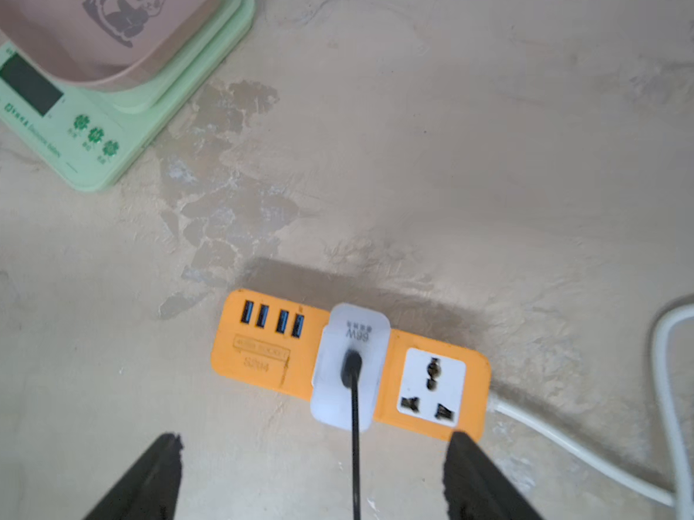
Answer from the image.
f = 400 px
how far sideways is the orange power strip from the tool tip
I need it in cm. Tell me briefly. Maybe 2.9cm to the left.
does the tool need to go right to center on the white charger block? Yes
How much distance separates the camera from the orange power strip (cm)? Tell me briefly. Roughly 23.7cm from the viewpoint.
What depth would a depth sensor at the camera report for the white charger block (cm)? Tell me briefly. Maybe 20.0cm.
